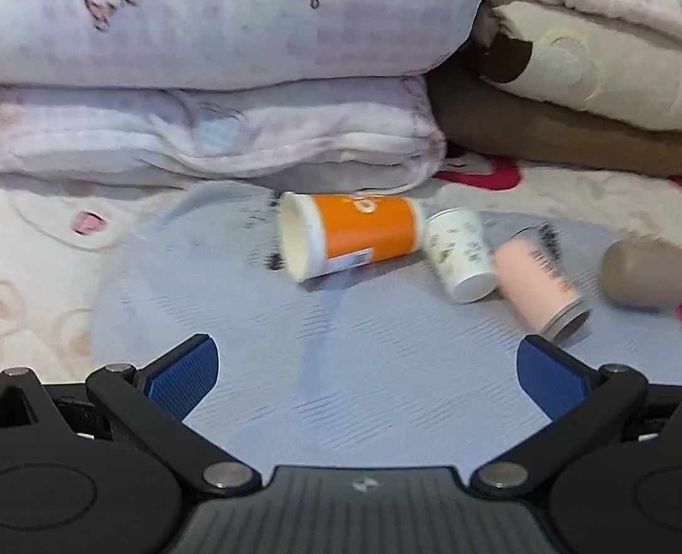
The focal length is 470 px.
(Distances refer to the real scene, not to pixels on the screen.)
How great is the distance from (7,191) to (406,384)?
0.538 meters

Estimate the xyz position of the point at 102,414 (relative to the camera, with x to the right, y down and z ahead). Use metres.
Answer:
(-0.051, 0.030, 0.088)

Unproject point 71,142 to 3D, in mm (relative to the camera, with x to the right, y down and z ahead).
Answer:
(-308, -144, 452)

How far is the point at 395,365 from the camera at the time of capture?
0.423 m

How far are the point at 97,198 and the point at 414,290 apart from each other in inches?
15.70

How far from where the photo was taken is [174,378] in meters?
0.114

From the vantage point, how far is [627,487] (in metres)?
0.053

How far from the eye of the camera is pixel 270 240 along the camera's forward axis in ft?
1.658

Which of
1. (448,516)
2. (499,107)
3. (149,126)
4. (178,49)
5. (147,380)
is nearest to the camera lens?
(448,516)

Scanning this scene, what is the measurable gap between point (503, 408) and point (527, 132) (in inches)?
17.60

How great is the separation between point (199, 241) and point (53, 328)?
0.185 m

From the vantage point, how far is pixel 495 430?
0.386 meters

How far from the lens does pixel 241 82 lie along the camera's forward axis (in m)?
0.482

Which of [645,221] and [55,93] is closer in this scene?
[55,93]

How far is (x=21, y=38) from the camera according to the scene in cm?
35.8

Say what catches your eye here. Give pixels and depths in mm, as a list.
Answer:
- blue-grey mat (357, 345): 432 mm
- pink cup (539, 277): 438 mm
- small white floral cup (461, 252): 456 mm
- taupe cup (646, 274): 457 mm

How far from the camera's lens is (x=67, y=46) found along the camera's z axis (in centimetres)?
38.1

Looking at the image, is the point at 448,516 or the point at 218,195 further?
the point at 218,195
